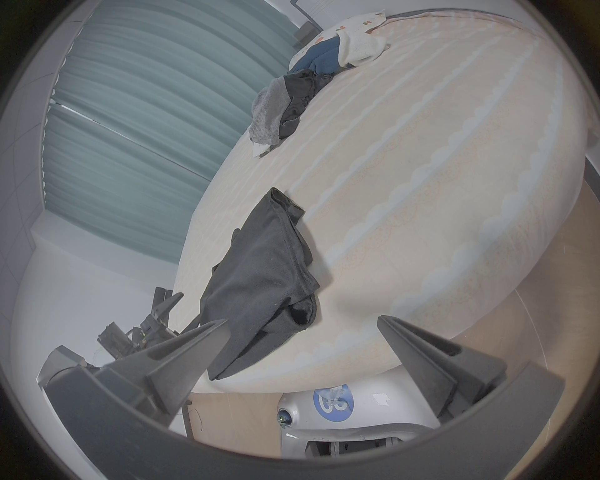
camera-to-spot at pixel x=394, y=264 distance: 4.7 in
distance from camera to the spot at pixel x=241, y=322: 7.7 in
camera range to the spot at pixel x=206, y=172: 59.2 in
Euclidean the spot at pixel x=223, y=127–the spot at pixel x=206, y=172: 20.1 in
camera-to-spot at pixel x=223, y=127 distance: 48.8 in
distance from camera to the spot at pixel x=177, y=175: 55.3 in
